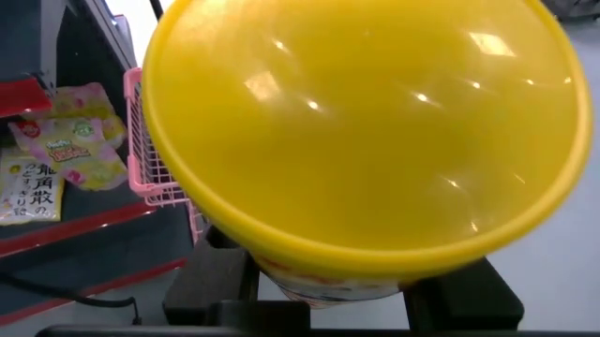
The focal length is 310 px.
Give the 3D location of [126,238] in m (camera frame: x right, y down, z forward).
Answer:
(-0.604, 0.246, 1.079)

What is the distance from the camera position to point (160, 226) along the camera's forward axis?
1104 mm

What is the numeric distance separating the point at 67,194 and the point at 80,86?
10.57 inches

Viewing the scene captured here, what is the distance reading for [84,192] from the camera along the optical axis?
0.748 metres

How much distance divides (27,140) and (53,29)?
0.979 feet

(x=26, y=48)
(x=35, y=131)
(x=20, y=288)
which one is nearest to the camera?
(x=26, y=48)

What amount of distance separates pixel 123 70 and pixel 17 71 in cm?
30.8

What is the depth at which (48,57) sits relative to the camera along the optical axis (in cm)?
41.6

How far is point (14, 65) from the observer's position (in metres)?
0.392

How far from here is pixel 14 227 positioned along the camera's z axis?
27.51 inches

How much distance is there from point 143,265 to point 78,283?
206mm

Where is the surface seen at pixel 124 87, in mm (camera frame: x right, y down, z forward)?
(-364, -170, 644)

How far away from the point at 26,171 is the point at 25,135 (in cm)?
16.6

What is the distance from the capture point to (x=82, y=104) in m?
0.679

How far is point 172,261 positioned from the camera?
106.7cm

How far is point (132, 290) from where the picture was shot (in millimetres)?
1118

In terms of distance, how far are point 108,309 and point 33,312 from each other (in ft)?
0.692

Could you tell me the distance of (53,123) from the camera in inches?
24.44

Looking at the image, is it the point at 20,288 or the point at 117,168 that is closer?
the point at 117,168

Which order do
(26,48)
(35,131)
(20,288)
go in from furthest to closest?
(20,288) → (35,131) → (26,48)

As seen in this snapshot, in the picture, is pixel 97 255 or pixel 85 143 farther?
pixel 97 255

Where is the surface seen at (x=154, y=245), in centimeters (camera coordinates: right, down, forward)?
(-50.5, 27.2, 107.9)

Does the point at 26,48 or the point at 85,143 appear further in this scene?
the point at 85,143
